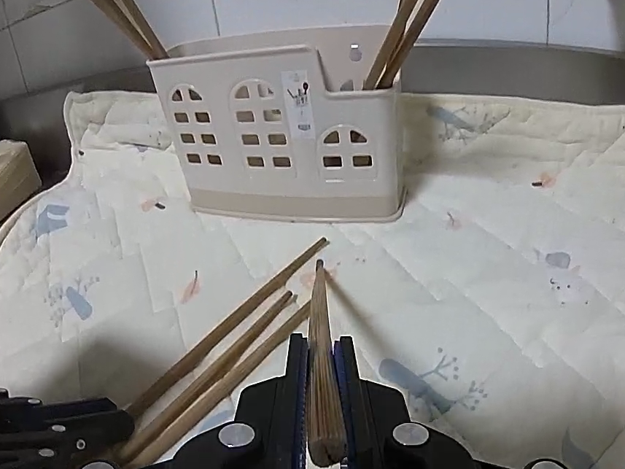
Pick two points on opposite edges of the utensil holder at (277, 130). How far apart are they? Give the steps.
Physical span ≈ 15.7 cm
Opposite edges: (272, 31), (279, 218)
Apparent span = √((279 − 272)² + (218 − 31)²) = 187 px
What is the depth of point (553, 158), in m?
0.370
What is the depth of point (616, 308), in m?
0.239
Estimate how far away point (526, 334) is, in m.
0.239
